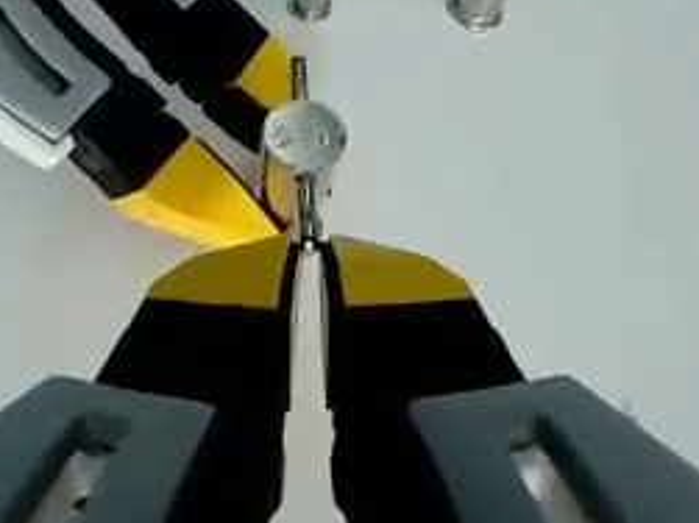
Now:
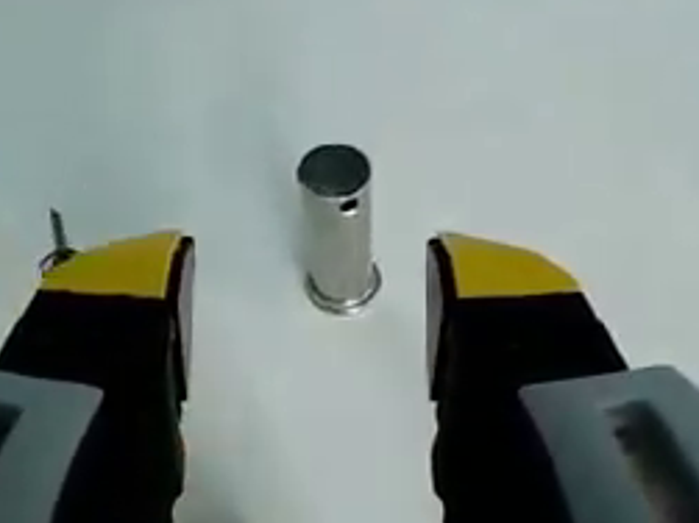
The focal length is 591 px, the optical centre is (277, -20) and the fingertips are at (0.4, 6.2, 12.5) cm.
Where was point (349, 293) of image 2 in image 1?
[480, 15]
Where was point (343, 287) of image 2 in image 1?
[478, 9]
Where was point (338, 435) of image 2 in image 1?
[448, 108]
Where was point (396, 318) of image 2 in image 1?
[514, 49]
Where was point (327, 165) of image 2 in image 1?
out of view
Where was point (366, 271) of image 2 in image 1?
[497, 7]
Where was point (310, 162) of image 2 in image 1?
out of view
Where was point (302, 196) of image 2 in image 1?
out of view
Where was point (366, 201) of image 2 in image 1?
out of view
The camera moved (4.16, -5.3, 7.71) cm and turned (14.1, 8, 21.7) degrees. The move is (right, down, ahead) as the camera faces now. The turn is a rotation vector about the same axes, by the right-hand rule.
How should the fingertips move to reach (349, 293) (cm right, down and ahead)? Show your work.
Same point in image 1: (480, 15)
Lens distortion: too large to triangulate
Depth ≈ 16.7 cm
Right of the camera ≈ 2.3 cm
Down from the camera ≈ 9.9 cm
From the fingertips = (right, down, depth) - fingertips = (2.3, 9.9, 16.7) - (0.4, 6.2, 12.5) = (1.9, 3.7, 4.2) cm
Is that point where the fingertips would close? no
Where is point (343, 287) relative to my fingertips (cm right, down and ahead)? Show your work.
Same point in image 1: (478, 9)
Lens distortion: too large to triangulate
Depth ≈ 16.4 cm
Right of the camera ≈ 2.1 cm
Down from the camera ≈ 9.5 cm
From the fingertips = (right, down, depth) - fingertips = (2.1, 9.5, 16.4) - (0.4, 6.2, 12.5) = (1.7, 3.3, 3.9) cm
Is that point where the fingertips would close? no
